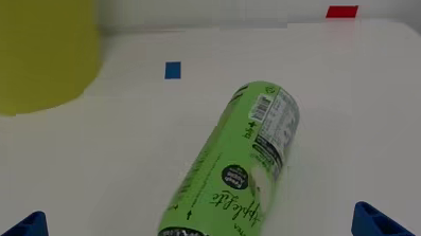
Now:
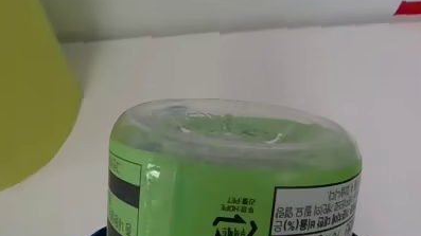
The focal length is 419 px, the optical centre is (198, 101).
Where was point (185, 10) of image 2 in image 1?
[180, 12]
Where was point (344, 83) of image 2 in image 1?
[295, 47]
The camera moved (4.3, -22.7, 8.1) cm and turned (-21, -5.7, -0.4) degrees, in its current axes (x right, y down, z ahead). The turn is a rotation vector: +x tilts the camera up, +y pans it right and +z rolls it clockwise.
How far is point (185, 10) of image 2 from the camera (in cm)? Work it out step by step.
Same point in image 1: (180, 12)
Lens distortion: small
Corrected for the turn = (180, 12) rotated by (21, 5.7, 0.4) degrees = (224, -171)
Disparity in y = -171 - 10 = -181 px
Pixels from centre = -171 - 101 = -272 px
Depth = (focal length * move down - pixels from centre * move ahead) / disparity = (419 * (-22.7) - (-272) * 8.1) / (-181) = (-9511.3 - (-2203.2)) / (-181) = -7308.1 / (-181) = 40.4 cm
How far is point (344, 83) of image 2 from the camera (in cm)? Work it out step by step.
Same point in image 1: (295, 47)
Lens distortion: small
Corrected for the turn = (295, 47) rotated by (21, 5.7, 0.4) degrees = (357, -129)
Disparity in y = -129 - 83 = -212 px
Pixels from centre = -129 - 101 = -230 px
Depth = (focal length * move down - pixels from centre * move ahead) / disparity = (419 * (-22.7) - (-230) * 8.1) / (-212) = (-9511.3 - (-1863)) / (-212) = -7648.3 / (-212) = 36.1 cm
